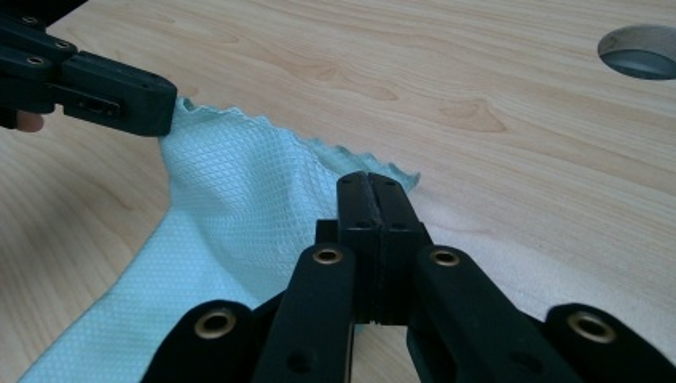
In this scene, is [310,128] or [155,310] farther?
[310,128]

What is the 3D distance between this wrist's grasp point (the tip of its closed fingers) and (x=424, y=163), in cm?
8.9

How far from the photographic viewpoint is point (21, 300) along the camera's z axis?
0.197 metres

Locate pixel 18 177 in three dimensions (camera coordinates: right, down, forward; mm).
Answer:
(-242, -10, 261)

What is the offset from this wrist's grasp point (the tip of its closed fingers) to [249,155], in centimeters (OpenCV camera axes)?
(-4.5, -2.1, 3.1)

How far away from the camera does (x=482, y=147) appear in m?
0.187

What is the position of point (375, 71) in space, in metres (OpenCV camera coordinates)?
(0.026, -0.083, 0.240)

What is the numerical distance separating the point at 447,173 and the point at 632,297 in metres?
0.091

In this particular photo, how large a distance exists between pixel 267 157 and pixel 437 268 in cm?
8.7

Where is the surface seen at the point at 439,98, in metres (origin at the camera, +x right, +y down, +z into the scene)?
(0.063, -0.057, 0.213)

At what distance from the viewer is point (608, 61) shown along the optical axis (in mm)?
208

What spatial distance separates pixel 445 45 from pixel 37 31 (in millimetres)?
225

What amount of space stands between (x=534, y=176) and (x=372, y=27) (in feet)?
0.556

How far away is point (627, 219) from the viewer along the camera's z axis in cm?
15.1

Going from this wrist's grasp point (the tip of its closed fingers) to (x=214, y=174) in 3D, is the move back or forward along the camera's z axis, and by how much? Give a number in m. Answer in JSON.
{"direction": "forward", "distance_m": 0.038}

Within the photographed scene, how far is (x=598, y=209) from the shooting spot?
6.12 inches

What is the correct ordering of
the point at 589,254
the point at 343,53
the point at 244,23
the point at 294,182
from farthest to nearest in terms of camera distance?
the point at 244,23 → the point at 343,53 → the point at 589,254 → the point at 294,182

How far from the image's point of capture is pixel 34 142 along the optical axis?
0.925 feet

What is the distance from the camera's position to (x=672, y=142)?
166 mm

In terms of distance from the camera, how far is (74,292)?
19.2cm

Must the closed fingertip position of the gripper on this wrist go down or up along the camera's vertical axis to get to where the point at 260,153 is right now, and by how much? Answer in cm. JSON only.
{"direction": "up", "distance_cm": 2.1}

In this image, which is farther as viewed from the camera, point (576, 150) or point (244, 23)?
point (244, 23)

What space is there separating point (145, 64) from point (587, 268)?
0.358 metres

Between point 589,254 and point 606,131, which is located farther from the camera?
point 606,131

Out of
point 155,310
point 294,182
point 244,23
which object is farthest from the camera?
point 244,23

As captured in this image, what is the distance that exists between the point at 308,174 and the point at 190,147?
0.065 m

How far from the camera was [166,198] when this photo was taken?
0.706ft
